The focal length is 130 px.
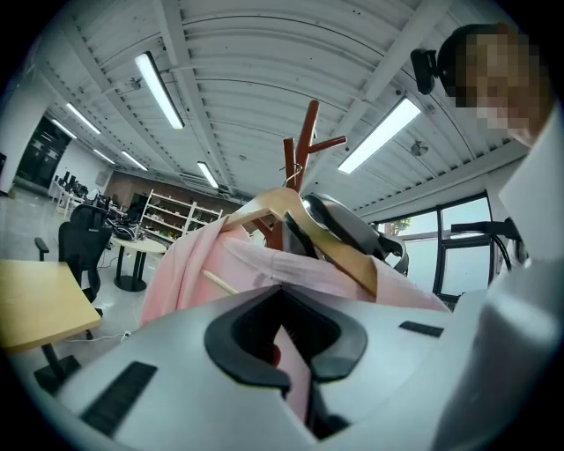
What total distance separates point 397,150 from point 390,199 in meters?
1.43

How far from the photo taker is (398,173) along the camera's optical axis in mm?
1763

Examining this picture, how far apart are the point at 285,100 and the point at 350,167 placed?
1.16 m

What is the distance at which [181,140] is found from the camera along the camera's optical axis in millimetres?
2161

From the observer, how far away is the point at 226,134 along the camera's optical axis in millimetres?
1949

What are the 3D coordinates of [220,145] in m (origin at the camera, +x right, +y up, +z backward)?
(-1.192, 1.536, -2.280)

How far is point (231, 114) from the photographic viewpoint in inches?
60.35

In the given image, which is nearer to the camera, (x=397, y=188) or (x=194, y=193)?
(x=397, y=188)

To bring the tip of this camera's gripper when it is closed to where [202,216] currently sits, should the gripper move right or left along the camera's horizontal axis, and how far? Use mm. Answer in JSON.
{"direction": "left", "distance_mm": 2432}

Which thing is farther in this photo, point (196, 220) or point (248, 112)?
point (196, 220)

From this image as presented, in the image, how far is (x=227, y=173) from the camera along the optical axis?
3.26 meters

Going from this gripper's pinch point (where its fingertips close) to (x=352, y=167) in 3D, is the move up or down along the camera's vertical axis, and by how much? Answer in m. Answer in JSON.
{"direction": "up", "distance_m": 0.802}

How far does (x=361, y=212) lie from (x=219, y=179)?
403.5cm

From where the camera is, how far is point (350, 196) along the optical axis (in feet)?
10.01

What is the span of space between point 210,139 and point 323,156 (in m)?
1.94

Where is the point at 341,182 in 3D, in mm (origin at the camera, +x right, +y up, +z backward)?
(1254, 863, -2606)

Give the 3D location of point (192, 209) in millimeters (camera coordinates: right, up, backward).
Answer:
(-2668, 441, -3580)

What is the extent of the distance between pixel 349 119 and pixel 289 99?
703mm

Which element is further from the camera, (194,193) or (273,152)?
(194,193)

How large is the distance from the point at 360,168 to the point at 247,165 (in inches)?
91.01

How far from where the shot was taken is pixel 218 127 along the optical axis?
5.887 feet

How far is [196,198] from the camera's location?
385.2 centimetres

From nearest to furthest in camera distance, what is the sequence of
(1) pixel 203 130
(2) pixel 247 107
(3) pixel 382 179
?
(2) pixel 247 107
(1) pixel 203 130
(3) pixel 382 179

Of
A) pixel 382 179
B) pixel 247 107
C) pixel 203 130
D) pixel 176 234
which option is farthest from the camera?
pixel 176 234

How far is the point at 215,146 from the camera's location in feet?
7.23

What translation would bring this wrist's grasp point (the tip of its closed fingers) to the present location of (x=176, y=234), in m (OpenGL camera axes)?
(-3.173, -0.277, -3.329)

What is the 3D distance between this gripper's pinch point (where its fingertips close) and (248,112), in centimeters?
211.5
